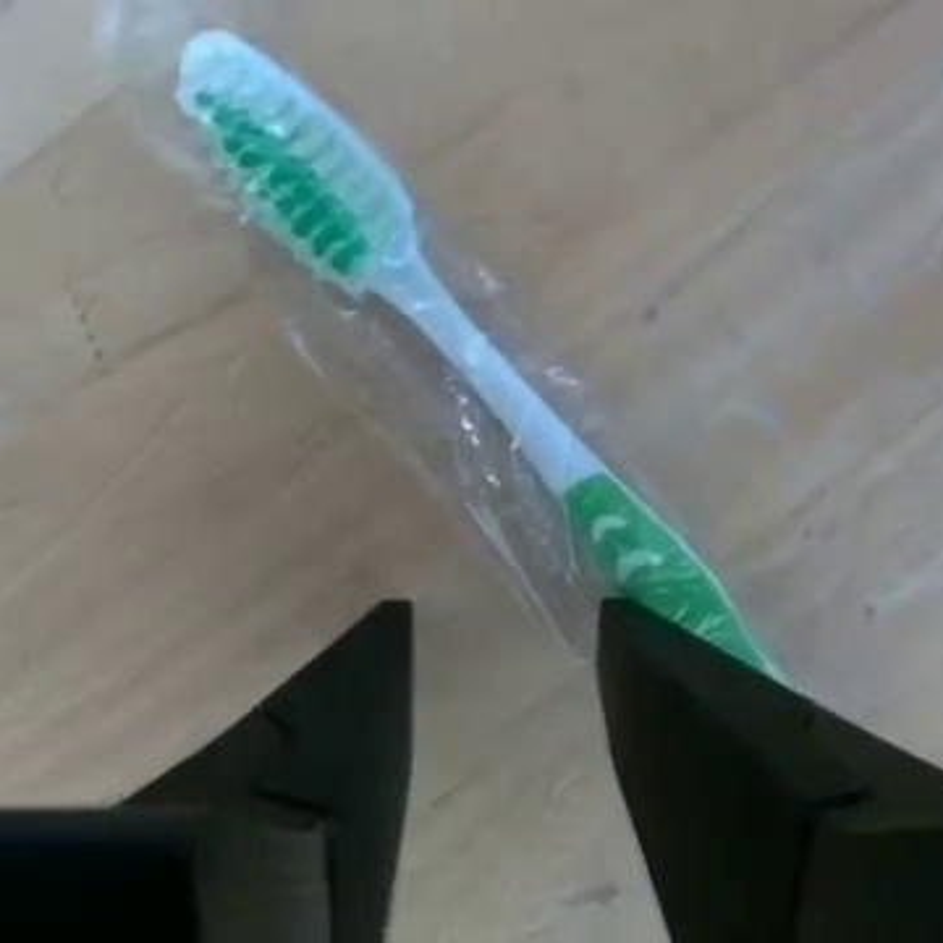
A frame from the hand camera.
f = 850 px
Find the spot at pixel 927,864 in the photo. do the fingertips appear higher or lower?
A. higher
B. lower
A

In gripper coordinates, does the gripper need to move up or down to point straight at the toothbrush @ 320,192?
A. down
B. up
B

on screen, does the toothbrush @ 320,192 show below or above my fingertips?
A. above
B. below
A

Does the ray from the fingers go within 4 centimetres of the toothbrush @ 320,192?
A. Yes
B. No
B

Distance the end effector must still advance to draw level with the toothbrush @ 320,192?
0.005 metres

